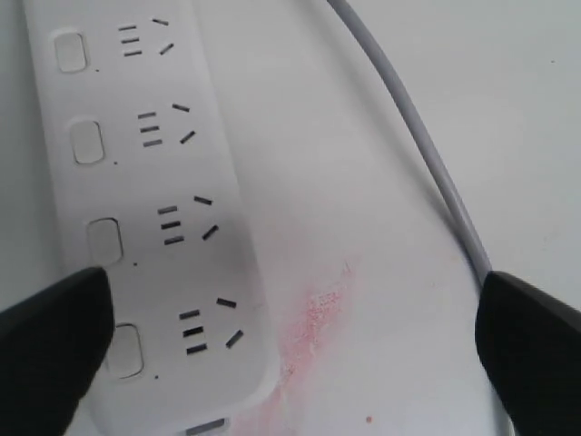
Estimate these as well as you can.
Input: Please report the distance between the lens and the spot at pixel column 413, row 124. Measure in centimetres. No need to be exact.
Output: Its depth is about 23 cm.
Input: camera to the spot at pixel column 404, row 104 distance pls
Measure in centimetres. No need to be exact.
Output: Roughly 23 cm.
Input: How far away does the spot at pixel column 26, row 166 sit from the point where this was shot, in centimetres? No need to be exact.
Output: Estimated at 20 cm.
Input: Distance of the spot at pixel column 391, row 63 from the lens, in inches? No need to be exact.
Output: Approximately 10 in.
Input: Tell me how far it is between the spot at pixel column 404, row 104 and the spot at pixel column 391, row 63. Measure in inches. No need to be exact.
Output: Best guess: 1 in.
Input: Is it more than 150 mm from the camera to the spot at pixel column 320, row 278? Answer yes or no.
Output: yes
